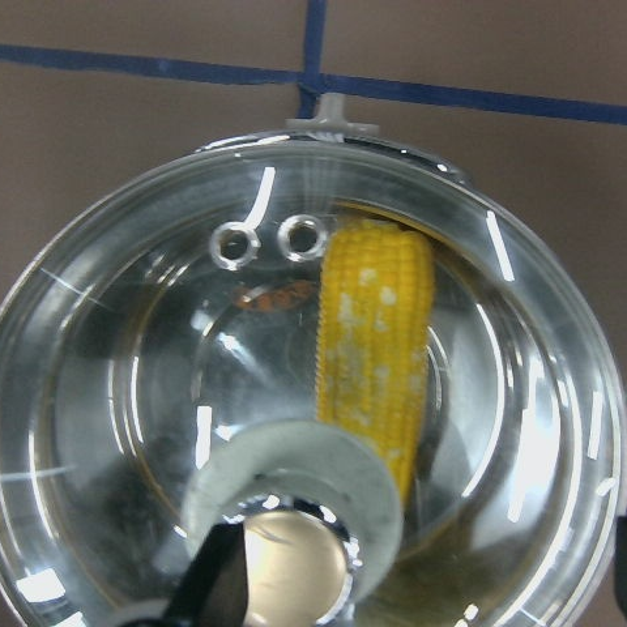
Along its own axes, the gripper should go toward the lid at (521,392) by 0.054 metres to the right and 0.007 metres up.
The corn at (371,346) lies to the gripper's left.
To line up with the knob at (299,558), the gripper must shift left.
Counting only the direction the gripper points, the lid at (521,392) is ahead of the jaw tips by 0.127 metres.
